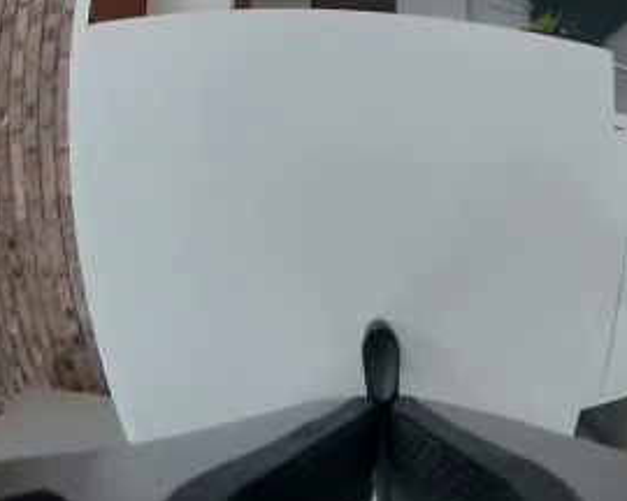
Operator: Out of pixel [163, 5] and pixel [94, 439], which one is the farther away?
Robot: pixel [94, 439]
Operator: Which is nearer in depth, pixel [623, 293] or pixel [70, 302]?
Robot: pixel [623, 293]
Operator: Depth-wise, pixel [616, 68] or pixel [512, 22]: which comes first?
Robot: pixel [616, 68]
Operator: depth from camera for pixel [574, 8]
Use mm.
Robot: ~533 mm
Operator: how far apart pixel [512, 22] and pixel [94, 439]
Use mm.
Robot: ~1360 mm
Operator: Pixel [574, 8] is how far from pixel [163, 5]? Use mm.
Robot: ~818 mm
